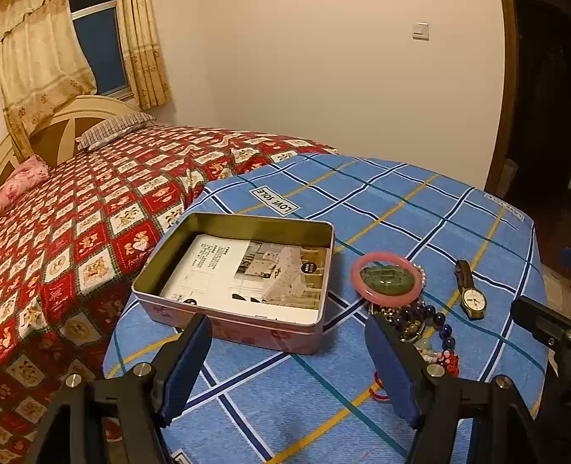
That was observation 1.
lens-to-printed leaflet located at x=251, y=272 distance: 308 millimeters
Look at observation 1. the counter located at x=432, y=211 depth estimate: 375 millimeters
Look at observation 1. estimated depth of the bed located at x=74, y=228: 476 millimeters
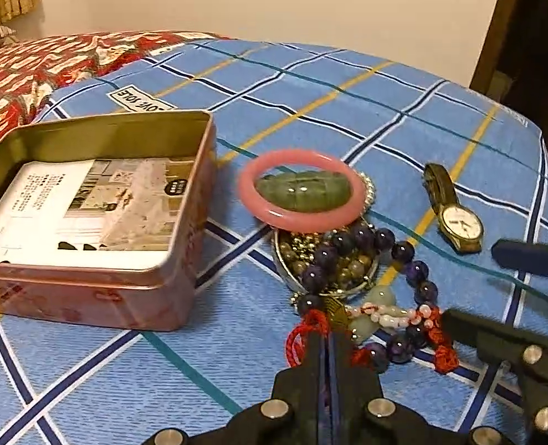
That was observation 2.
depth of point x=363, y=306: 165 millimeters
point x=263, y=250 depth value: 205 millimeters
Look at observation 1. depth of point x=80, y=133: 1476 millimeters
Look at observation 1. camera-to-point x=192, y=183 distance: 550 millimeters
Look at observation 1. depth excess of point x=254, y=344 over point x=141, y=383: 164 millimeters
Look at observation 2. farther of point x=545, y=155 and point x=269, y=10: Point x=269, y=10
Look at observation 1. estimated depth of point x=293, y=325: 197 millimeters
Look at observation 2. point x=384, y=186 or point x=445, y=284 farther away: Point x=384, y=186
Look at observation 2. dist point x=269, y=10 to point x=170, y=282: 1511 millimeters
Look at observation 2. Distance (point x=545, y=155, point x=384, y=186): 240 millimeters
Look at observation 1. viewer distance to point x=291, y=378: 198 millimeters
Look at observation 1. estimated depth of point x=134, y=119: 1600 millimeters
